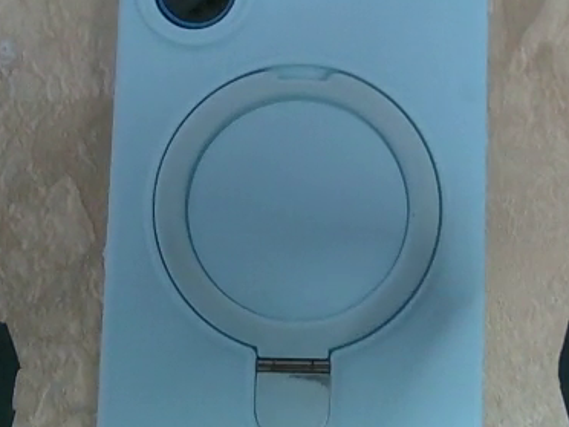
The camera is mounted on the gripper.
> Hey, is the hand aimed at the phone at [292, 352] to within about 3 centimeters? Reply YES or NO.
YES
